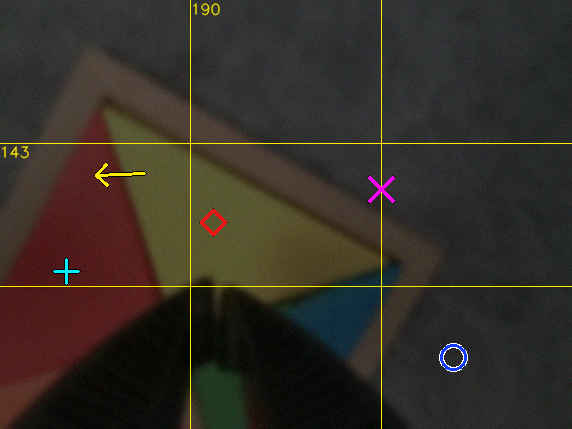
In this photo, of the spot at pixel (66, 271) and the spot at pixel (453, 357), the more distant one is the spot at pixel (453, 357).
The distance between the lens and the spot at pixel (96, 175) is 153 millimetres.
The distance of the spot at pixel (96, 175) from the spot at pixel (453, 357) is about 129 millimetres.
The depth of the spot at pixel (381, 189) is 176 millimetres.
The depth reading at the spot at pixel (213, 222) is 162 millimetres.
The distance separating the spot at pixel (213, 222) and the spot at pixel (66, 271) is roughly 45 millimetres.
